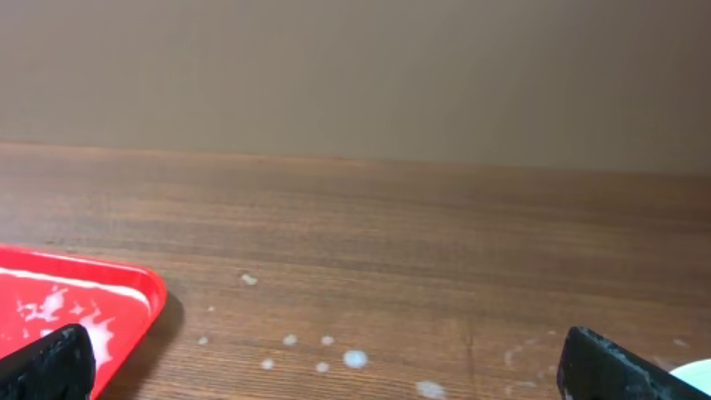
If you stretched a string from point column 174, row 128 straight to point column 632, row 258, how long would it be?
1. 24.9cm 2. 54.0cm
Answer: 2
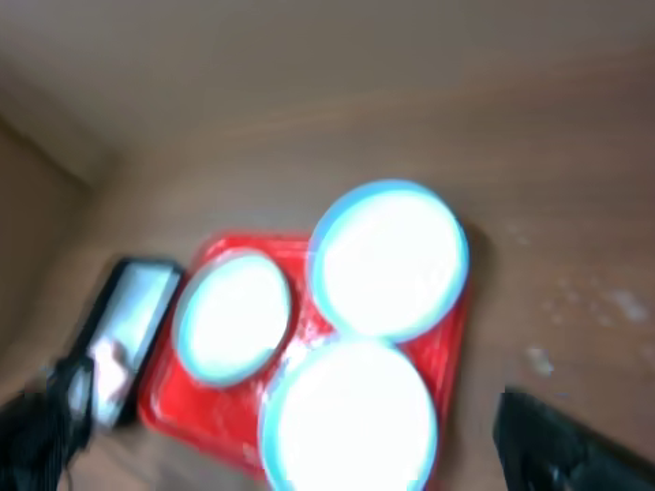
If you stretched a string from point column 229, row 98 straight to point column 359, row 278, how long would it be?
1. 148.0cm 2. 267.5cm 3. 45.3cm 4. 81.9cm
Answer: 3
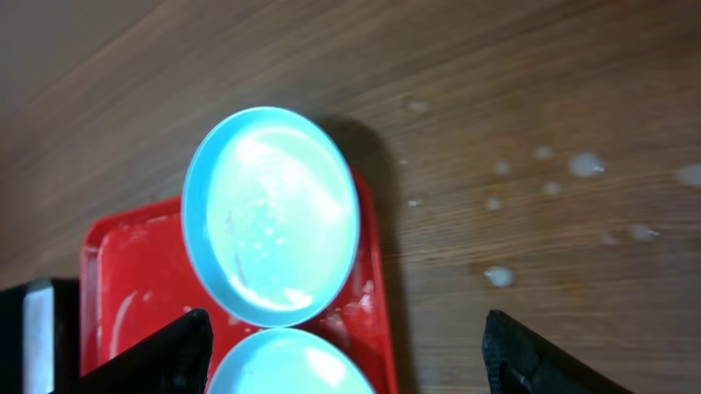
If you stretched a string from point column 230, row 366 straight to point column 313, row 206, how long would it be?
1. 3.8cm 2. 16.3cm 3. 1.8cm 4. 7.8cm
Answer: 2
